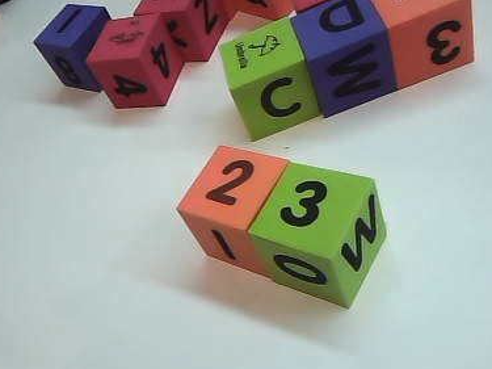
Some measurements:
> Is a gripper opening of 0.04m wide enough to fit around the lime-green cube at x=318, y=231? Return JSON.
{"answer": false}
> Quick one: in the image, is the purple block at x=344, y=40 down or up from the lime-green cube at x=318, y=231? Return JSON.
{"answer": "up"}
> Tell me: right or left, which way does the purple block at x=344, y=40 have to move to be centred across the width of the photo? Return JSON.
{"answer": "left"}
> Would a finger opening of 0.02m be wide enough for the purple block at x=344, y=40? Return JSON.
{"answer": false}
